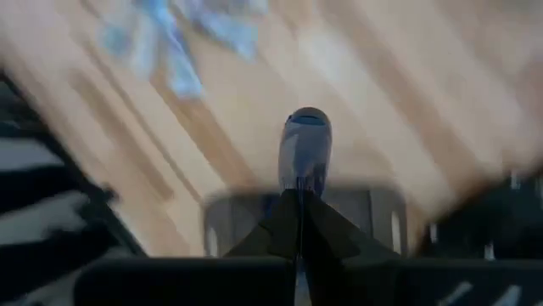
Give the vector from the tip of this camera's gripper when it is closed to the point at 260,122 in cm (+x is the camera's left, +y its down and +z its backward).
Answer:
(2.5, -5.7, -23.4)

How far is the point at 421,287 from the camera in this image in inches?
1.41

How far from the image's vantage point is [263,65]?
339 millimetres

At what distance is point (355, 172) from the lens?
13.26 inches

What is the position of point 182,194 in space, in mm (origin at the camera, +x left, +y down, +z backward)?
(115, 52, -355)

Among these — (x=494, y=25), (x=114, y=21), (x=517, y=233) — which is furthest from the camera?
(x=114, y=21)

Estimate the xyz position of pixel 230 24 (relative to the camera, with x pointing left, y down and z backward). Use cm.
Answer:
(5.1, -15.9, -33.8)

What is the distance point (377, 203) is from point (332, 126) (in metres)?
0.110

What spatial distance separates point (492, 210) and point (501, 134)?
0.297 feet

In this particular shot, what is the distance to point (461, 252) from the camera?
1.006 ft

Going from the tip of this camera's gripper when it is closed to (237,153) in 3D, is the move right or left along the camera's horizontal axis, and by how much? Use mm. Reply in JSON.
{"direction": "left", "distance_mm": 54}

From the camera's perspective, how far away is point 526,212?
300 mm

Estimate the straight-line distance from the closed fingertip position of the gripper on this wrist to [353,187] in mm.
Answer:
247

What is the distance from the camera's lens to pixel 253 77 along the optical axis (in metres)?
0.341

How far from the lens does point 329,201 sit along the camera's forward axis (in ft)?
1.121

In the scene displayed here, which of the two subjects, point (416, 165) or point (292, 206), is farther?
point (416, 165)

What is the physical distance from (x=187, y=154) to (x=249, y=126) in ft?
0.287

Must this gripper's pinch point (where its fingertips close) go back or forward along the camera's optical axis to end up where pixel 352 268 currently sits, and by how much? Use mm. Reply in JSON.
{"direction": "back", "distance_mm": 56}

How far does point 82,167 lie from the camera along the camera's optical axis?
36.2 cm

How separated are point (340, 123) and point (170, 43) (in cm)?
23.2

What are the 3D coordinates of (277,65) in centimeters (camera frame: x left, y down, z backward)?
(-0.6, -10.8, -33.8)

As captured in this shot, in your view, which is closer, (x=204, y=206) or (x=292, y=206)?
(x=292, y=206)

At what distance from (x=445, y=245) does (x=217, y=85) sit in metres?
0.327

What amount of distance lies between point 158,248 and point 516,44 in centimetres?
50.1

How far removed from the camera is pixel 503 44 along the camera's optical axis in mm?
317

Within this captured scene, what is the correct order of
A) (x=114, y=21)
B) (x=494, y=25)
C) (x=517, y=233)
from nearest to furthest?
(x=517, y=233)
(x=494, y=25)
(x=114, y=21)
